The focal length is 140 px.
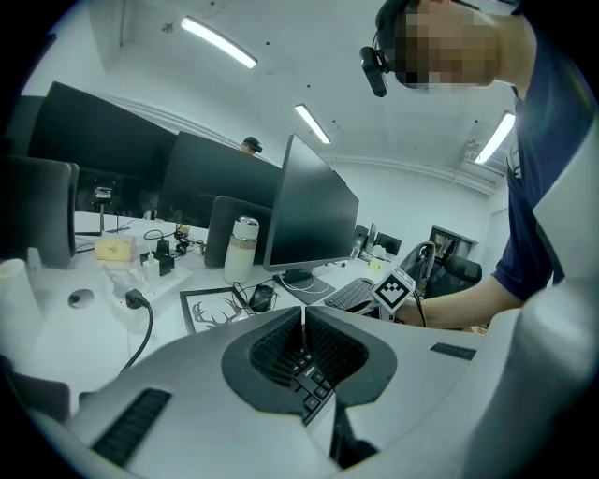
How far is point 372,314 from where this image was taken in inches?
10.48

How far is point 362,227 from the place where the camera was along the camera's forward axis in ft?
8.28

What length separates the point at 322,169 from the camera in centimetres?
38.7

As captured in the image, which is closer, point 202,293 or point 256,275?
point 202,293

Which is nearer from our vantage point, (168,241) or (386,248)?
(168,241)

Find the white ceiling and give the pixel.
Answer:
(281,79)

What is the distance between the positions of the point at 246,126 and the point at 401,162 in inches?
142.43

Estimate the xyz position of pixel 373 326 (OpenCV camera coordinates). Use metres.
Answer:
(0.044, 0.052, 0.070)

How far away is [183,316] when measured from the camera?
0.693 feet

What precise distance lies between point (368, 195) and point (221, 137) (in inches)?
138.78

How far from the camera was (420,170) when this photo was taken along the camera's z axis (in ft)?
7.99

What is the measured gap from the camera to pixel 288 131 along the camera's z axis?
3418 mm

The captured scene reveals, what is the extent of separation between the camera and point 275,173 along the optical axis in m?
0.65

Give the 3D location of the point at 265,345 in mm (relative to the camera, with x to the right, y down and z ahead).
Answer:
(-19, 59, 64)

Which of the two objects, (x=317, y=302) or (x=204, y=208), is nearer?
(x=317, y=302)

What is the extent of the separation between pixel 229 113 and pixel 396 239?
4.48 m

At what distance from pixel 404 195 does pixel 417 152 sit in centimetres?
117.7

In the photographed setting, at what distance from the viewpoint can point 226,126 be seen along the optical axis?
2.23 metres
